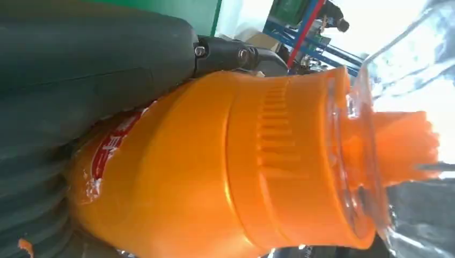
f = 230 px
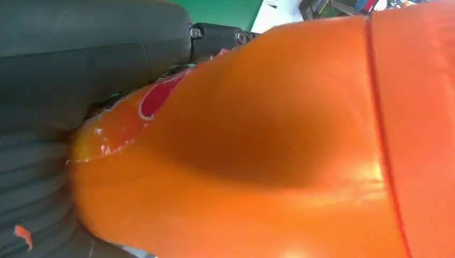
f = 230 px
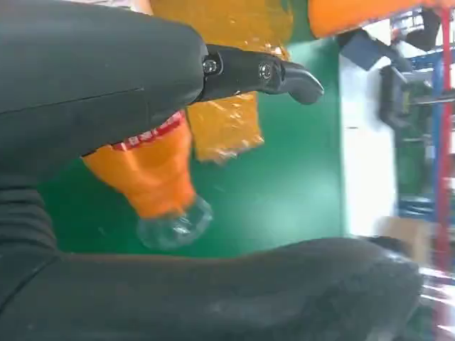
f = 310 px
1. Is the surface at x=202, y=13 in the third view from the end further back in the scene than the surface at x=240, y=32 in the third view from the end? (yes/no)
no
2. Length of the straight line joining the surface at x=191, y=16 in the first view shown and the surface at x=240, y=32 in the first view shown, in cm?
37.8 cm
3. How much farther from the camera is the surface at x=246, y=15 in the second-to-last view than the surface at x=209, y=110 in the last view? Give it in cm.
28.5 cm
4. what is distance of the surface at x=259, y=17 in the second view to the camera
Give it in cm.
65.8 cm
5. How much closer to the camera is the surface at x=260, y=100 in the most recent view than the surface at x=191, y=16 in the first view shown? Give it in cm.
15.3 cm
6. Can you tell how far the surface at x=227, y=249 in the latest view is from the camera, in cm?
33.0 cm
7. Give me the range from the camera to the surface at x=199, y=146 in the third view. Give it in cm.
29.5 cm
